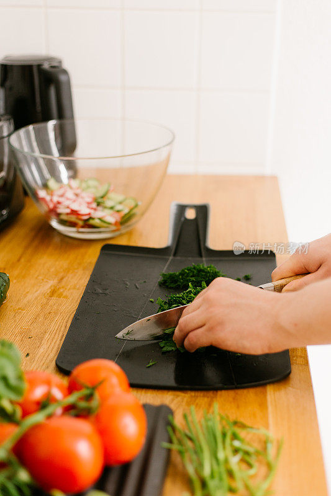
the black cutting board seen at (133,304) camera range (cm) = 103
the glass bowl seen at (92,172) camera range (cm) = 130
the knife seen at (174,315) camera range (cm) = 94
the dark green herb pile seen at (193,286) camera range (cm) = 105
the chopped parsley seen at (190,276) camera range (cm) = 107
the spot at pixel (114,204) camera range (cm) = 124
